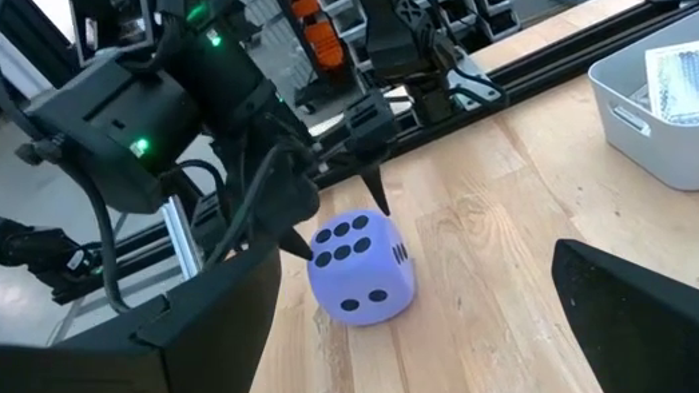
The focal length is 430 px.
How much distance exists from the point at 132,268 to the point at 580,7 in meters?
0.795

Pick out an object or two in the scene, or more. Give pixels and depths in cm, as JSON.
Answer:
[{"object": "die", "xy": [362, 268], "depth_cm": 36.2}]

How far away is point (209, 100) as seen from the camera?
0.281 meters

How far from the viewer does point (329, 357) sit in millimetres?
409

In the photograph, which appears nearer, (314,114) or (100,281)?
(100,281)

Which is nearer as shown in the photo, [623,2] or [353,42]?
[623,2]

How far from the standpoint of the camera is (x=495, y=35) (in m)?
2.064

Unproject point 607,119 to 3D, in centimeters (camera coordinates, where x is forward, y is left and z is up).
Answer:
(41.0, -25.5, 7.6)

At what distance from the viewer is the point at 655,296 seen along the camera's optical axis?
71mm

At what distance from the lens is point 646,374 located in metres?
0.073

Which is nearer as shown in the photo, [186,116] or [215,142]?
[186,116]

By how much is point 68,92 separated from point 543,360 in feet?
1.170

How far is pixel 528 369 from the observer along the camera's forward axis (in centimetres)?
31.9

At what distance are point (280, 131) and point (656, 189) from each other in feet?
1.107

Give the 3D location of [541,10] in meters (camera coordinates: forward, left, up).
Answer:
(2.324, -1.080, 1.046)

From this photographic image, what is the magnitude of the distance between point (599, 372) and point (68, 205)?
3690 mm

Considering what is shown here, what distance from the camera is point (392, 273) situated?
1.204 ft

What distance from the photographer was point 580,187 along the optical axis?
1.357 ft
